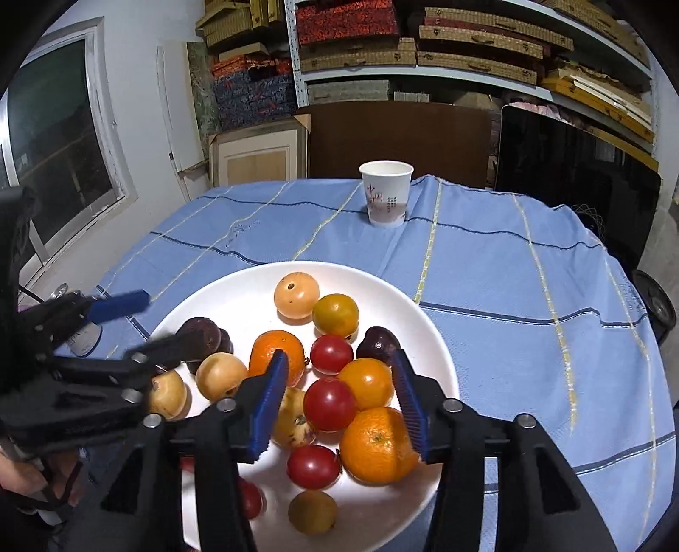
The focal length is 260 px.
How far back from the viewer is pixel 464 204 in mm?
398

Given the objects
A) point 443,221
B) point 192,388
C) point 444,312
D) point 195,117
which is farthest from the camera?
point 195,117

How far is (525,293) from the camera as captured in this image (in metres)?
0.243

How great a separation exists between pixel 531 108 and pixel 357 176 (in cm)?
89.5

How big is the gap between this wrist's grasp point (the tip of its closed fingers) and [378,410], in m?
0.037

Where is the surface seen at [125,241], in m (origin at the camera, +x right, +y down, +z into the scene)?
(-1.091, -0.244, 0.973)

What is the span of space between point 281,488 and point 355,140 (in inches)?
48.07

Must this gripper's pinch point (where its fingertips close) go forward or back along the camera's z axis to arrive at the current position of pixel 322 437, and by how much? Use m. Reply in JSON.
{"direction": "forward", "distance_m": 0.027}

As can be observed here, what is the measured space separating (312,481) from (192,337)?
10.6 cm

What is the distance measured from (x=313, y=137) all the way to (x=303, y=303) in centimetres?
114.3

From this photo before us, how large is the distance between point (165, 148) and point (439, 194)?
139.9 centimetres

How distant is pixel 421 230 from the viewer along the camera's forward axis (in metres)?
0.348

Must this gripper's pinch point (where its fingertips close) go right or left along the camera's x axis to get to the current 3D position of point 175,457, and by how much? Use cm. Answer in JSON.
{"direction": "left", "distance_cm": 5.5}

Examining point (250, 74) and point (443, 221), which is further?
point (250, 74)

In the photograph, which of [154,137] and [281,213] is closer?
[281,213]

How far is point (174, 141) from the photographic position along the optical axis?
1046 millimetres

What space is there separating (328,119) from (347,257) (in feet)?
3.376

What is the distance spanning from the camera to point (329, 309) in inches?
7.84

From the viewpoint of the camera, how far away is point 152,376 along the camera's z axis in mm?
95

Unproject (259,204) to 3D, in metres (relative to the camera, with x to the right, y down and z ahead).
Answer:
(-0.156, -0.164, 0.467)

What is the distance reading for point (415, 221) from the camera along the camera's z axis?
1.199 feet

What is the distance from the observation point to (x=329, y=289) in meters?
0.243

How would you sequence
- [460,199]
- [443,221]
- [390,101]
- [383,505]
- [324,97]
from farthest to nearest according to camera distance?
[324,97]
[390,101]
[460,199]
[443,221]
[383,505]

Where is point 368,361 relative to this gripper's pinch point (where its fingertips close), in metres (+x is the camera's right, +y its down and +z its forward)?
(0.016, 0.009, 0.031)

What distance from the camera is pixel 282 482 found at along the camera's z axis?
13.4cm

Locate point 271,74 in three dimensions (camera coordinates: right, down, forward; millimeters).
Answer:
(-386, -1189, 1048)
